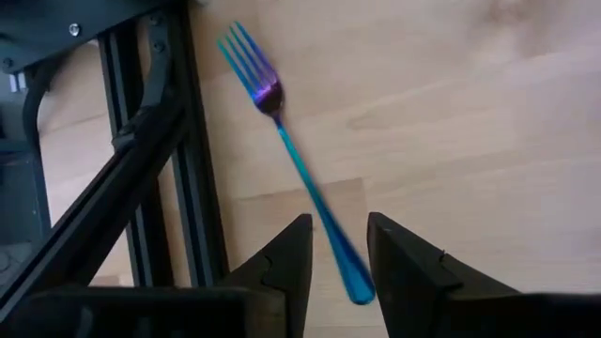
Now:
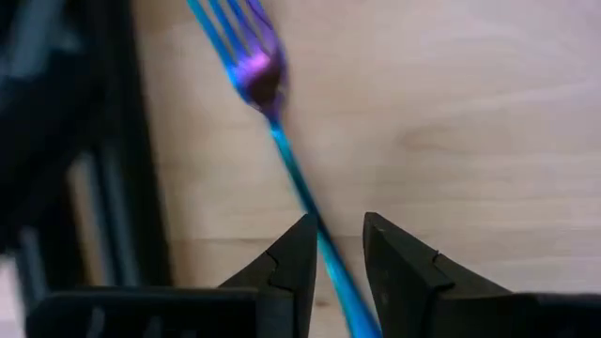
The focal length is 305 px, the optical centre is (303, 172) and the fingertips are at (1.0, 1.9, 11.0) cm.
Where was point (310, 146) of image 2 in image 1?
[300, 135]
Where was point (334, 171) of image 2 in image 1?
[315, 148]
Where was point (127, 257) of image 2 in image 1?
[198, 222]
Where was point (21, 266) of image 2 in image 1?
[133, 229]
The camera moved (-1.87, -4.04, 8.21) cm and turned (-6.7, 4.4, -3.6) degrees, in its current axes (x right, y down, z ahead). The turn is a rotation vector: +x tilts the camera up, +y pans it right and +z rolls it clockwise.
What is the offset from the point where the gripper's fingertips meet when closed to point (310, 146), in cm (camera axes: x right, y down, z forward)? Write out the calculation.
Same point in image 1: (300, 135)
Lens distortion: small
With the camera's turn undone = (300, 135) rotated by (6.7, -4.4, 3.6) degrees = (280, 97)
Disparity in y = 97 − 146 = -49 px
Pixels from centre = 97 − 172 = -75 px
Depth = (focal length × move down − pixels from centre × move ahead) / disparity = (305 × (-4.04) − (-75) × 8.21) / (-49) = (-1232.2 − (-615.75)) / (-49) = -616.45 / (-49) = 12.6 cm
Right of the camera = (x − centre x) × depth / focal length = (310 − 303) × 12.6 / 305 = 0.3 cm
Down from the camera = (y − centre y) × depth / focal length = (146 − 172) × 12.6 / 305 = -1.1 cm
From the fingertips = (right, down, depth) − fingertips = (0.3, -1.1, 12.6) − (1.0, 1.9, 11.0) = (-0.7, -3.0, 1.6) cm
Between the fingers? no
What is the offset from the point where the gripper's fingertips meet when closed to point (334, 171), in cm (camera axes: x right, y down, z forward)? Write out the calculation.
Same point in image 1: (315, 148)
Lens distortion: small
With the camera's turn undone = (315, 148) rotated by (6.7, -4.4, 3.6) degrees = (294, 112)
Disparity in y = 112 − 171 = -59 px
Pixels from centre = 112 − 172 = -60 px
Depth = (focal length × move down − pixels from centre × move ahead) / disparity = (305 × (-4.04) − (-60) × 8.21) / (-59) = (-1232.2 − (-492.6)) / (-59) = -739.6 / (-59) = 12.5 cm
Right of the camera = (x − centre x) × depth / focal length = (334 − 303) × 12.5 / 305 = 1.3 cm
Down from the camera = (y − centre y) × depth / focal length = (171 − 172) × 12.5 / 305 = 0.0 cm
From the fingertips = (right, down, depth) − fingertips = (1.3, 0.0, 12.5) − (1.0, 1.9, 11.0) = (0.3, -1.9, 1.5) cm
Between the fingers? no
